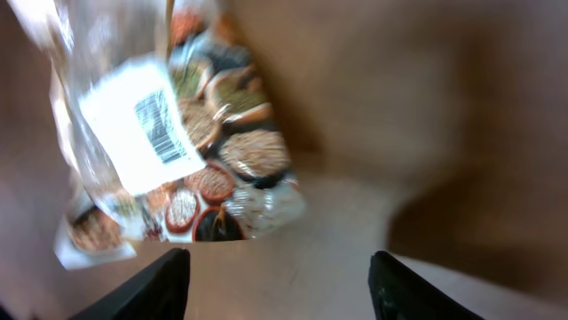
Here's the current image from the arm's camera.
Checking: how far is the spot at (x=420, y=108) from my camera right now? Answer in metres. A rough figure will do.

about 0.08 metres

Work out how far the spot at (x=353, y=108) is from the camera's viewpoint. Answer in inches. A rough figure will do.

about 4 inches

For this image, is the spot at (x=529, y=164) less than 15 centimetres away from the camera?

yes

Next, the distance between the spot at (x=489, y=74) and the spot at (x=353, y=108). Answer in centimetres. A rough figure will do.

about 4 centimetres

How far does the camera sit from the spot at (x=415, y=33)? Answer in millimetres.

about 79 millimetres

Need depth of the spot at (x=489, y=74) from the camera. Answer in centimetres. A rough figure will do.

about 7 centimetres

